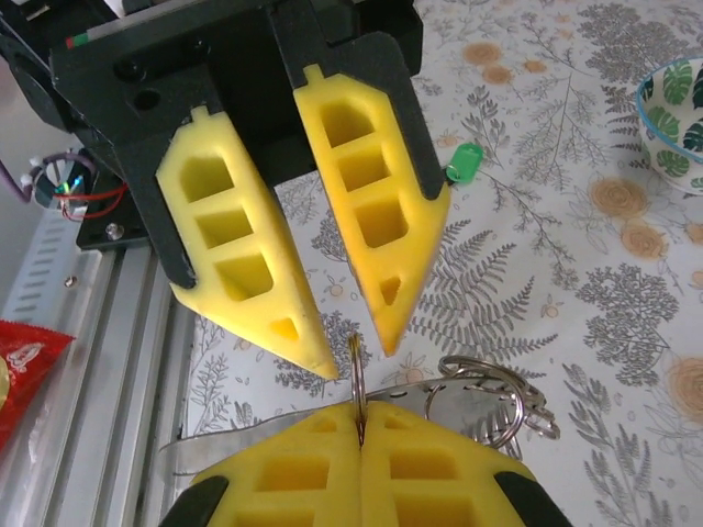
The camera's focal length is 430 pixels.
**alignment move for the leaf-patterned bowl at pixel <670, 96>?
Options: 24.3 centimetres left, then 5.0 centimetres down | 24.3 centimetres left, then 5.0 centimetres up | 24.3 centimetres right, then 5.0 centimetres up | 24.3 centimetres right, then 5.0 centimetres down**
24.3 centimetres right, then 5.0 centimetres up

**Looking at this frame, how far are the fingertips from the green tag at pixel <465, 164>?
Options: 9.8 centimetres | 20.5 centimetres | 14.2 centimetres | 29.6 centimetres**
29.6 centimetres

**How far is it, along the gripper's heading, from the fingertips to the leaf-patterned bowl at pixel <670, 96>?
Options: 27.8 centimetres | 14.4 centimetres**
27.8 centimetres

